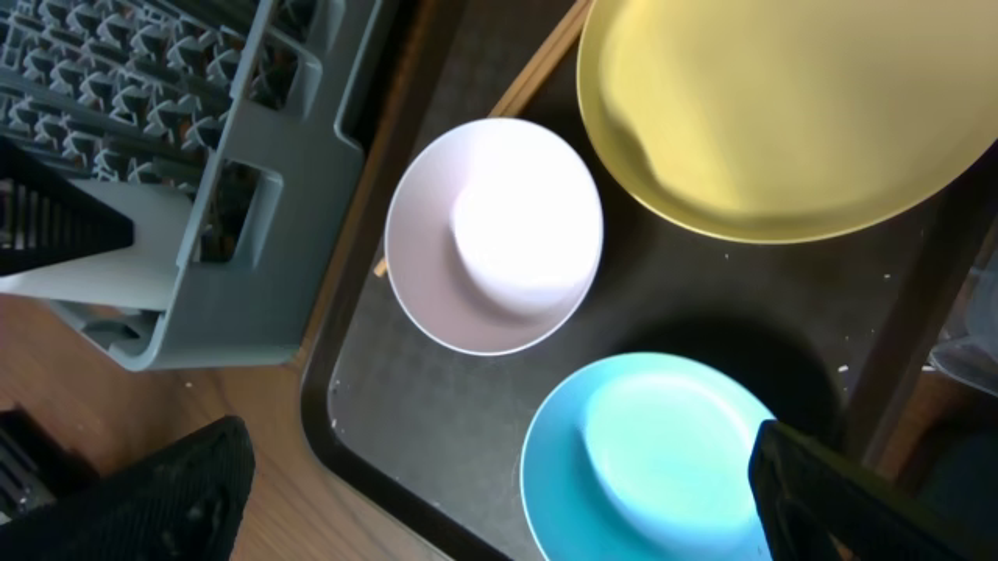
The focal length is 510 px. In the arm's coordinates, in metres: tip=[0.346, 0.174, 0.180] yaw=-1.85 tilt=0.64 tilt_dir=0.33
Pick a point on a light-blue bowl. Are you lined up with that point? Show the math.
Light-blue bowl: pixel (643, 430)
Where the gripper would land if lowered straight down: (629, 378)
Gap right in the picture ≈ 0.003 m
Gap up in the picture ≈ -0.028 m
Picture right, in the arm's axes = (cos(yaw), sin(yaw)) = (cos(-1.85), sin(-1.85)) = (-0.276, -0.961)
Picture up, in the arm's axes = (-sin(yaw), cos(yaw)) = (0.961, -0.276)
Move = gap right * picture right + gap up * picture up = 0.003 * (-0.276, -0.961) + (-0.028) * (0.961, -0.276) = (-0.028, 0.005) m
Goal = tip + move = (0.346, 0.174) + (-0.028, 0.005) = (0.318, 0.179) m
Length of the move = sqrt((-0.028)^2 + 0.005^2) = 0.028 m
Lined up (within 0.02 m)? 0.028 >= 0.02, so no
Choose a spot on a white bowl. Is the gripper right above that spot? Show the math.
White bowl: pixel (493, 231)
Where the gripper would land if lowered straight down: (629, 378)
Gap right in the picture ≈ -0.080 m
Gap up in the picture ≈ 0.081 m
Picture right, in the arm's axes = (cos(yaw), sin(yaw)) = (cos(-1.85), sin(-1.85)) = (-0.276, -0.961)
Picture up, in the arm's axes = (-sin(yaw), cos(yaw)) = (0.961, -0.276)
Move = gap right * picture right + gap up * picture up = -0.080 * (-0.276, -0.961) + 0.081 * (0.961, -0.276) = (0.100, 0.055) m
Goal = tip + move = (0.346, 0.174) + (0.100, 0.055) = (0.446, 0.229) m
Length of the move = sqrt(0.100^2 + 0.055^2) = 0.114 m
Lined up (within 0.02 m)? 0.114 >= 0.02, so no
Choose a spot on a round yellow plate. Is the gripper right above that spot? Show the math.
Round yellow plate: pixel (788, 116)
Where the gripper would land if lowered straight down: (629, 378)
Gap right in the picture ≈ 0.076 m
Gap up in the picture ≈ 0.127 m
Picture right, in the arm's axes = (cos(yaw), sin(yaw)) = (cos(-1.85), sin(-1.85)) = (-0.276, -0.961)
Picture up, in the arm's axes = (-sin(yaw), cos(yaw)) = (0.961, -0.276)
Move = gap right * picture right + gap up * picture up = 0.076 * (-0.276, -0.961) + 0.127 * (0.961, -0.276) = (0.101, -0.108) m
Goal = tip + move = (0.346, 0.174) + (0.101, -0.108) = (0.447, 0.066) m
Length of the move = sqrt(0.101^2 + (-0.108)^2) = 0.148 m
Lined up (within 0.02 m)? 0.148 >= 0.02, so no
